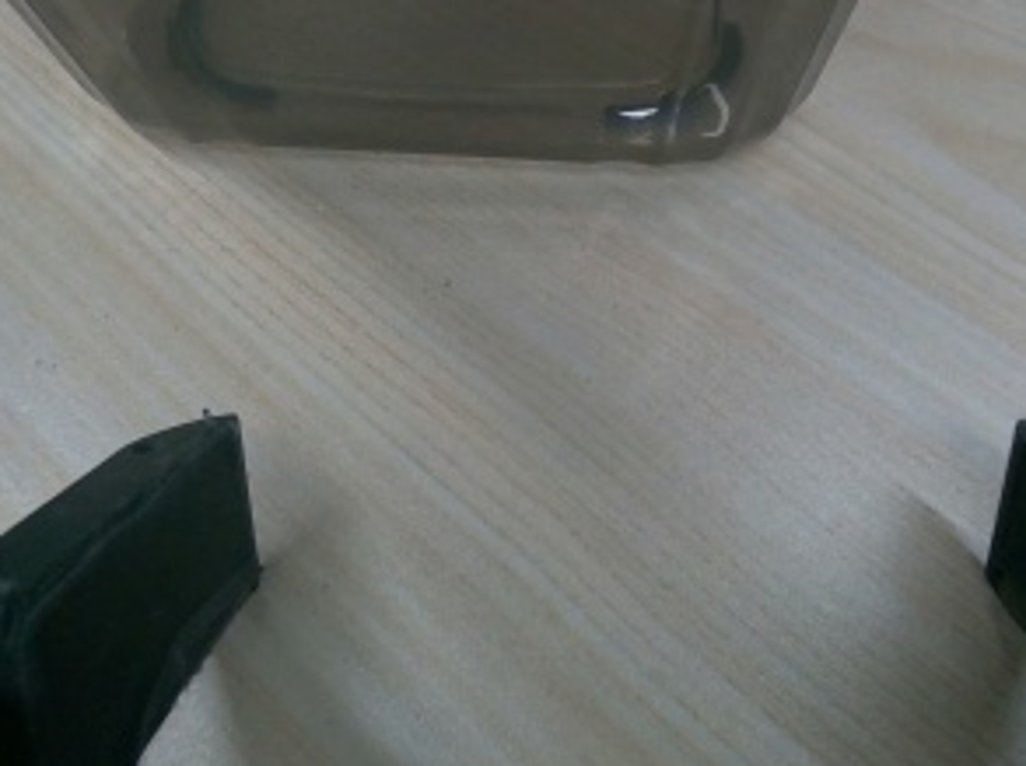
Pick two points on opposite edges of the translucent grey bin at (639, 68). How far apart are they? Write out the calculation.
Physical size ~ 13.7 cm
Opposite edges: (71, 68), (821, 68)
Apparent size = 821 - 71 = 750 px
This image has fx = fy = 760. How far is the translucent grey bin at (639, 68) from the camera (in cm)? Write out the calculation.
Distance = focal length * physical size / apparent size = 760 * 13.7 / 750 = 13.9 cm
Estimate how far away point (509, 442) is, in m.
0.107
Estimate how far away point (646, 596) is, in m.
0.097
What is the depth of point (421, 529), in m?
0.101
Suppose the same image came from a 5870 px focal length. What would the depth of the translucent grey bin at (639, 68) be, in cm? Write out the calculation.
Distance = focal length * physical size / apparent size = 5870 * 13.7 / 750 = 107.2 cm
